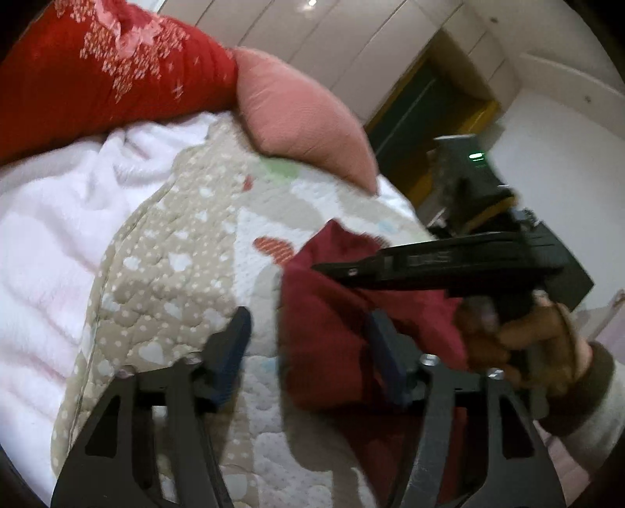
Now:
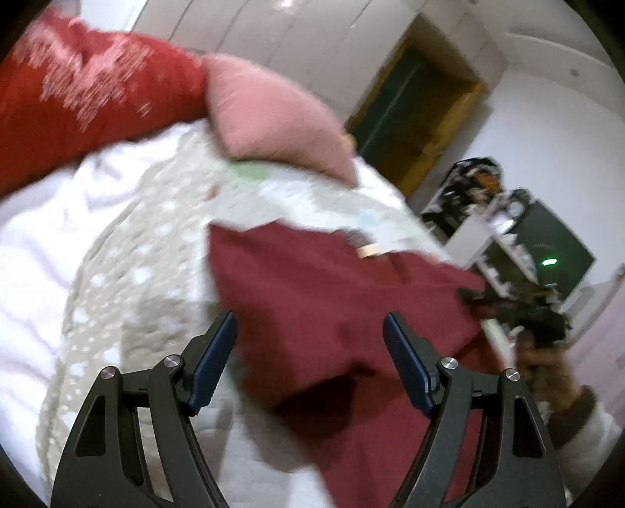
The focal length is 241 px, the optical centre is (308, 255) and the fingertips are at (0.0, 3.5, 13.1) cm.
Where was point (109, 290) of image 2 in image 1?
[145, 276]
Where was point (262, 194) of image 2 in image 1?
[294, 192]
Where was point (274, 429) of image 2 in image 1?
[322, 430]
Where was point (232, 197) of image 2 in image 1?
[266, 191]
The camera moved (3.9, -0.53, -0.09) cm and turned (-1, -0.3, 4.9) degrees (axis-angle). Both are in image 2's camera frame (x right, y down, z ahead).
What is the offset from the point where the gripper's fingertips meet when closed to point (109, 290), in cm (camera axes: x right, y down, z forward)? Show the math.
In image 1: (145, 276)
Lens distortion: too large to triangulate
Depth ~ 11.9 cm
Right of the camera ~ -13.3 cm
Down from the camera ~ 2.4 cm
Offset = (right, down, depth) - fingertips = (-13.3, 2.4, 11.9) - (0.0, 3.5, 13.1) = (-13.3, -1.1, -1.2) cm
Between the fingers? no
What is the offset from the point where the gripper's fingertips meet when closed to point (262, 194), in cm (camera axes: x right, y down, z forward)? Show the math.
In image 1: (294, 192)
Lens distortion: small
With the camera's turn undone = (294, 192) rotated by (1, 0.3, -4.9) degrees = (290, 189)
Shift in x = 290 - 262 = 28 px
Pixels from centre = 290 - 308 = -18 px
Depth = (focal length * move right - pixels from centre * move ahead) / shift = (241 * 3.9 - (-18) * (-0.09)) / 28 = (939.9 - 1.62) / 28 = 938.28 / 28 = 33.5 cm
Right of the camera ~ -6.6 cm
Down from the camera ~ -8.9 cm
Offset = (right, down, depth) - fingertips = (-6.6, -8.9, 33.5) - (0.0, 3.5, 13.1) = (-6.6, -12.4, 20.4) cm
Between the fingers? no
